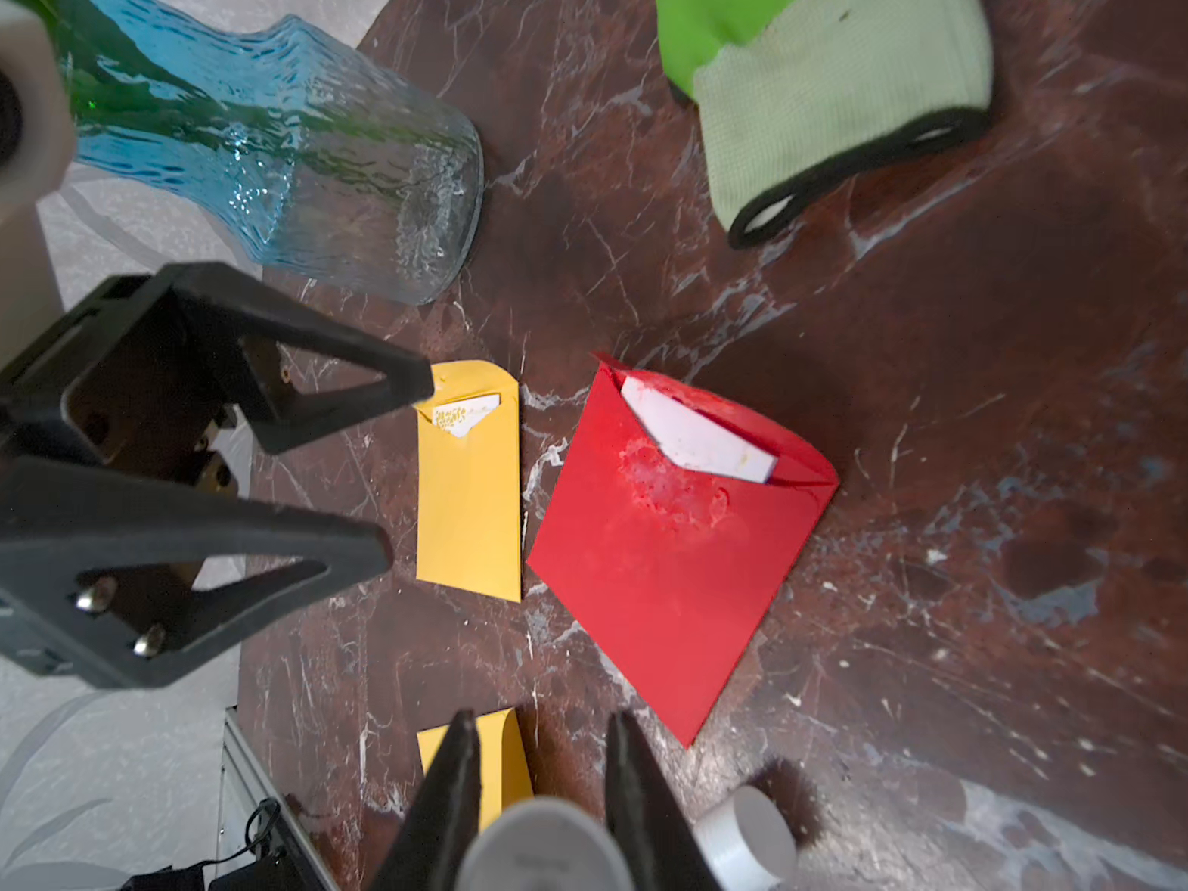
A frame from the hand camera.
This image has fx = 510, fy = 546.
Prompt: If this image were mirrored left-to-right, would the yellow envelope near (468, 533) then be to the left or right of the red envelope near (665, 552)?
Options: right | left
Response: right

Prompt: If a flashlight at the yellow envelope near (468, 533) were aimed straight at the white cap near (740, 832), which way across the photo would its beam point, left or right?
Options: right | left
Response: right

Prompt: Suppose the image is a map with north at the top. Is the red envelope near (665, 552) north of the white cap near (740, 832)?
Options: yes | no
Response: yes

